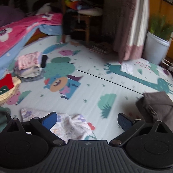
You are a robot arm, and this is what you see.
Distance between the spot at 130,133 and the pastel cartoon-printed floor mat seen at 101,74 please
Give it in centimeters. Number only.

77.6

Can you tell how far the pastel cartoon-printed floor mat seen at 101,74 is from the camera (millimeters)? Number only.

819

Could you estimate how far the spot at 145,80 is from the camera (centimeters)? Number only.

79.8

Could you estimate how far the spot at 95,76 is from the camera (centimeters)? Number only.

79.2

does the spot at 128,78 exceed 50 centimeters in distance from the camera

yes

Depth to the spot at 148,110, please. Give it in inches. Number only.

16.7

